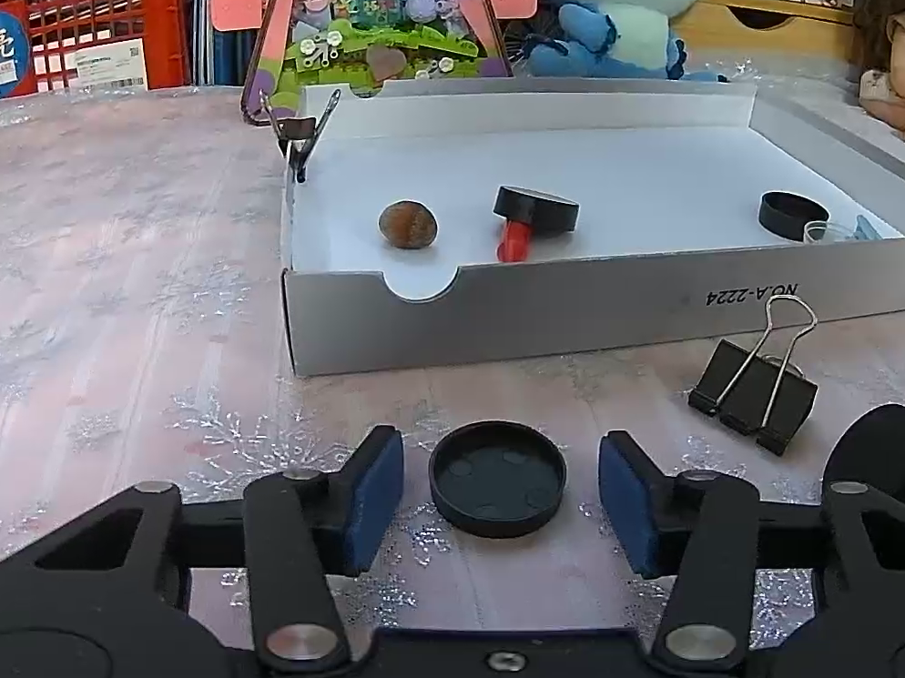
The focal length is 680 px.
**Question:** If the brown nut at (406, 226) and the round black cap at (496, 477) were lined up directly in front of the lens without changing how far each is from it, which would stay fully visible, the round black cap at (496, 477) or the brown nut at (406, 226)?
**Answer:** the round black cap

**Question:** Suppose a lens blur is added that grows stronger with distance from the camera. Which of the round black cap at (496, 477) or the brown nut at (406, 226) would be less blurred?
**Answer:** the round black cap

**Question:** A vertical partition drawn in the image halfway between the brown nut at (406, 226) and the black binder clip at (756, 387) splits the picture in two. Which part holds the brown nut at (406, 226): right or left?
**Answer:** left

**Question:** If the photo is cropped starting at the lower edge, would the black binder clip at (756, 387) be removed before the brown nut at (406, 226)?
**Answer:** yes

**Question:** If the black binder clip at (756, 387) were exchanged with the brown nut at (406, 226), would the black binder clip at (756, 387) have to travel rightward in the camera's view?
**Answer:** no

